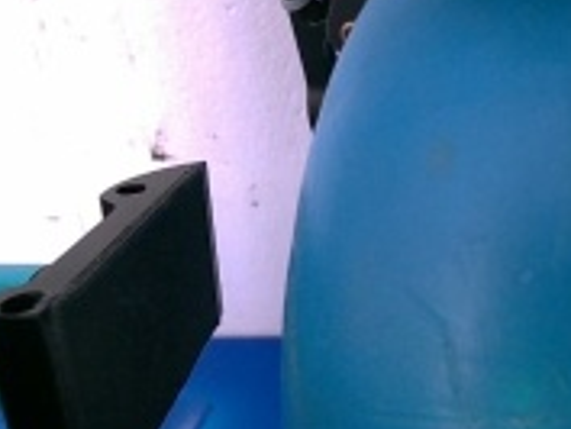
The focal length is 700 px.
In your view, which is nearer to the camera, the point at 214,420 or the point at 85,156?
the point at 214,420

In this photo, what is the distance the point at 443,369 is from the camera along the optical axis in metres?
0.06

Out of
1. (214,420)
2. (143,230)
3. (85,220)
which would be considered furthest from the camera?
(85,220)

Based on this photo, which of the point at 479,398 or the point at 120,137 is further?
the point at 120,137

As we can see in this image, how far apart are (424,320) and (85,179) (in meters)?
0.27

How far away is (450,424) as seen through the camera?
0.184ft

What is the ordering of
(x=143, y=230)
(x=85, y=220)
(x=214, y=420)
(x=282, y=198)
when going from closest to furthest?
(x=143, y=230) → (x=214, y=420) → (x=282, y=198) → (x=85, y=220)

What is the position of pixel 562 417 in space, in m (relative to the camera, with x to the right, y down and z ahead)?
(0.022, 0.016, 0.053)

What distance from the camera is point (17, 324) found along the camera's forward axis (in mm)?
75

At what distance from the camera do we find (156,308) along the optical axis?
95mm

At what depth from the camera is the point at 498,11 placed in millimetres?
58

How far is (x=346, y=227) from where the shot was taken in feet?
0.21

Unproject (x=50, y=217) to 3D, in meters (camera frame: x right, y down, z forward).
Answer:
(-0.096, 0.001, 0.322)

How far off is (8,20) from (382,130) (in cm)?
26.5

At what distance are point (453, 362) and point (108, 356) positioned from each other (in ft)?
0.14

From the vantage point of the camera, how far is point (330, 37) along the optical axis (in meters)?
0.14

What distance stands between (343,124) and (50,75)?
0.25 meters

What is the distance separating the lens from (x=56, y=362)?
2.99 inches

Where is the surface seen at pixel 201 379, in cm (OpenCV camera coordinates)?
(-3.2, 6.6, 29.6)

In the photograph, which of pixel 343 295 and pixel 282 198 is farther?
pixel 282 198

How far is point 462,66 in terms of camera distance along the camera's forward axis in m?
0.06
